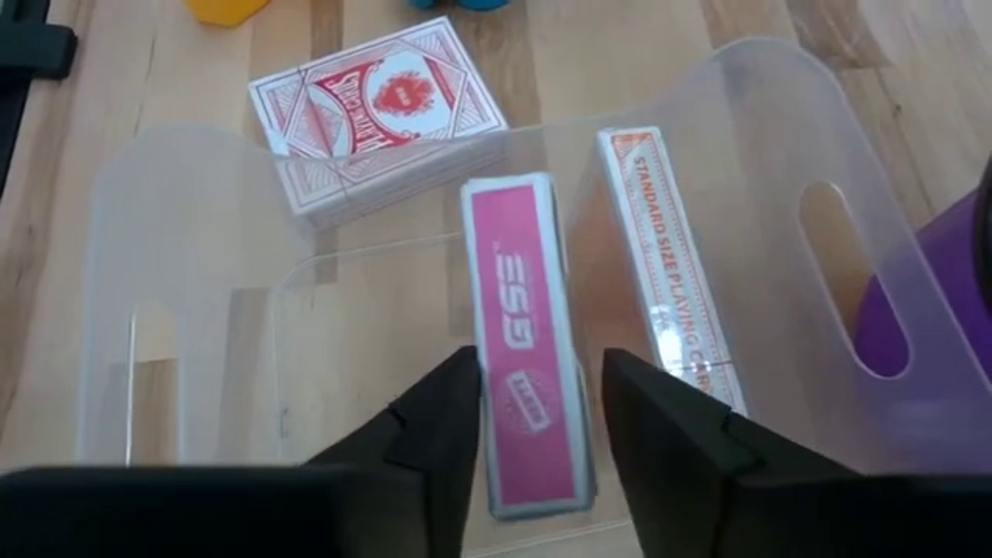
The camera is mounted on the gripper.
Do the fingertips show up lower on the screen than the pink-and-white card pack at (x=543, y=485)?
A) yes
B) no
B
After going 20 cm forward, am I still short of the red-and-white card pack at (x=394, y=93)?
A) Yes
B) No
B
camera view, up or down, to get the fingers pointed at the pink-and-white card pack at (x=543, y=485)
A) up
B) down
B
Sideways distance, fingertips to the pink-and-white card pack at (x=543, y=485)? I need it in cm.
0.2 cm to the left
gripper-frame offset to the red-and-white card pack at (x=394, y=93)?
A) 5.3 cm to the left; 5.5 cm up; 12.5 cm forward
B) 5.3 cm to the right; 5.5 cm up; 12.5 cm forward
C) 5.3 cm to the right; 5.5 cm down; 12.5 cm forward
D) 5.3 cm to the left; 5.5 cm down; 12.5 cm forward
A
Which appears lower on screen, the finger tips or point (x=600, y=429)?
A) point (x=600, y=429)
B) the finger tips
A
